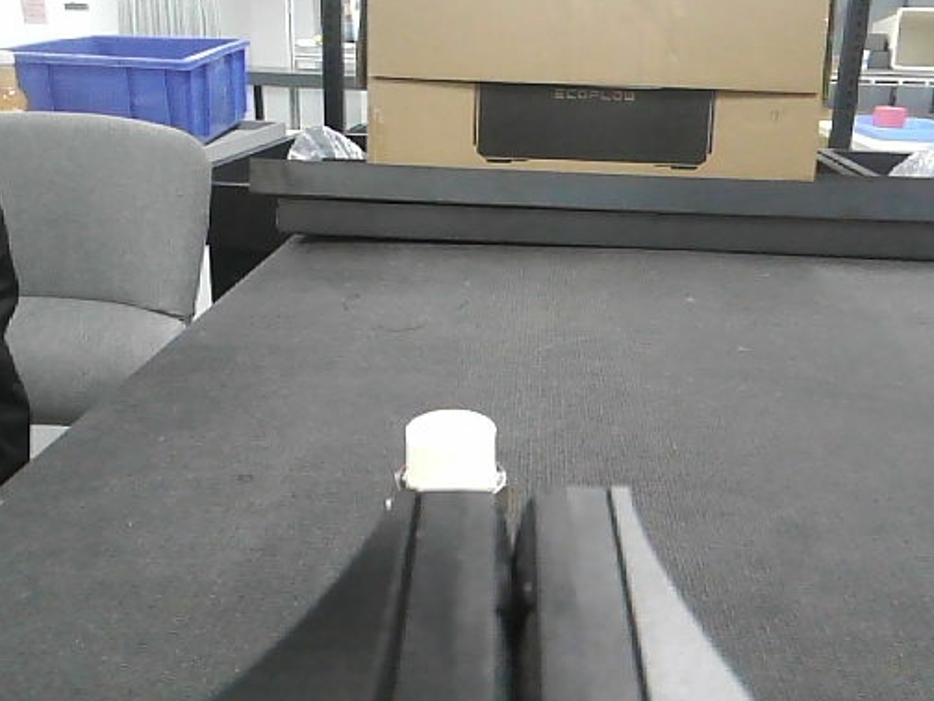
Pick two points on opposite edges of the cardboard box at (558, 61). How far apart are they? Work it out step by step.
True span ≈ 48.0 cm
Opposite edges: (368, 54), (824, 71)
Span in the image = √((824 - 368)² + (71 - 54)²) = 456 px
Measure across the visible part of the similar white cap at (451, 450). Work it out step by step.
True span ≈ 3.9 cm
Opposite edges: (405, 449), (496, 451)
Span in the image = √((496 - 405)² + (451 - 449)²) = 91 px
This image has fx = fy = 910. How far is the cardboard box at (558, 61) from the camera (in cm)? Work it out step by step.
Depth = focal length · true span / span in the image = 910 · 48.0 / 456 = 95.8 cm
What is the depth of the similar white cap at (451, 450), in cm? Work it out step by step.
Depth = focal length · true span / span in the image = 910 · 3.9 / 91 = 39.0 cm
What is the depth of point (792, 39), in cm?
97.4
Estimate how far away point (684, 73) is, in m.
1.000
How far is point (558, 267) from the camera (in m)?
0.819
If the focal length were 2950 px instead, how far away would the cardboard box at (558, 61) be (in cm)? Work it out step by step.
Depth = focal length · true span / span in the image = 2950 · 48.0 / 456 = 310.5 cm
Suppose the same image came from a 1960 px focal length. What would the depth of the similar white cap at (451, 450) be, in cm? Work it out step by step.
Depth = focal length · true span / span in the image = 1960 · 3.9 / 91 = 84.0 cm
